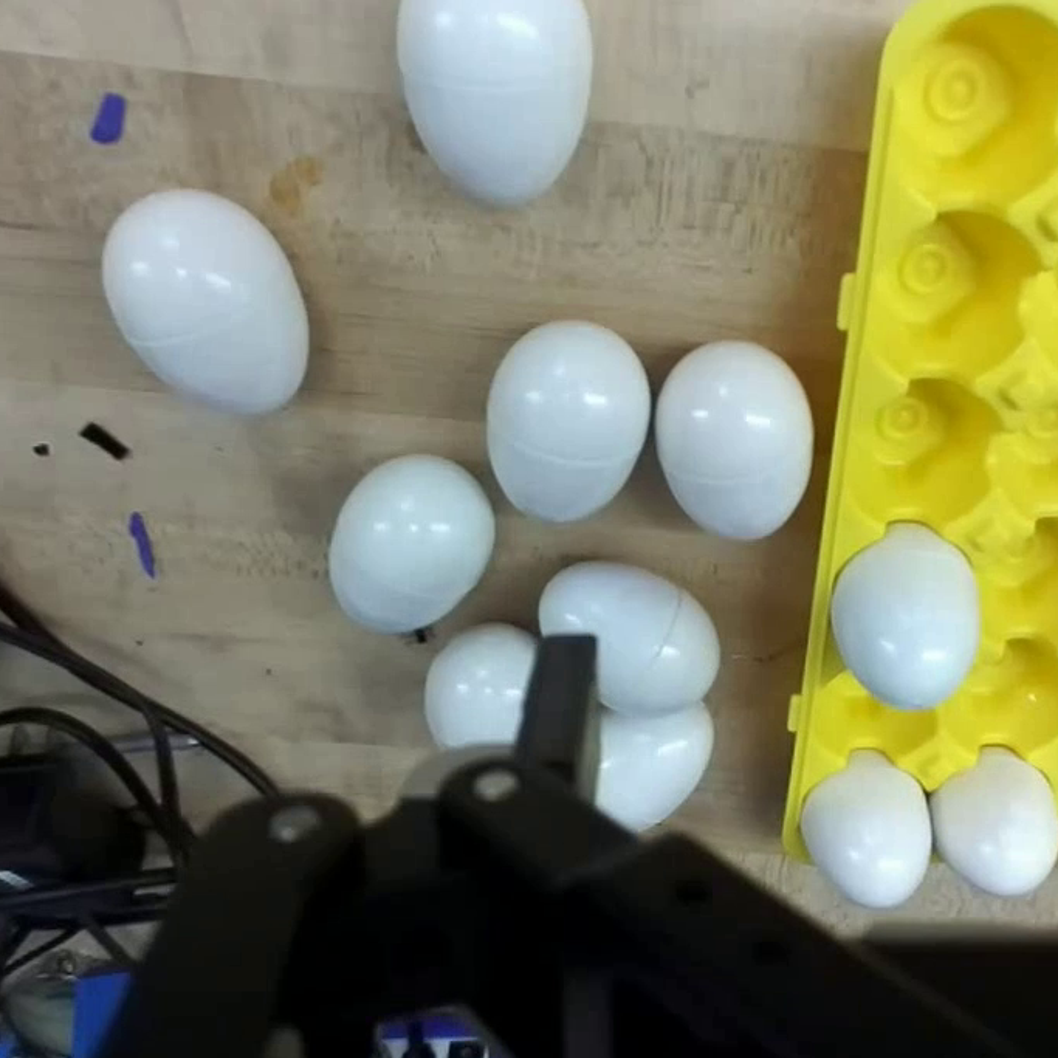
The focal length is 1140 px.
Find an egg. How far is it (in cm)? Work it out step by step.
Pixel: (202, 291)
Endpoints: (136, 352), (283, 254)
Span in the image = √((283 − 136)² + (352 − 254)²) = 177 px
Real span ≈ 4.4 cm
Distance from the camera = focal length × real span ÷ span in the image = 1140 × 4.4 ÷ 177 = 28.3 cm
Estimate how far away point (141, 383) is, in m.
0.34
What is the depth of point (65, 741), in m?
0.41
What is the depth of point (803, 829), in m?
0.40
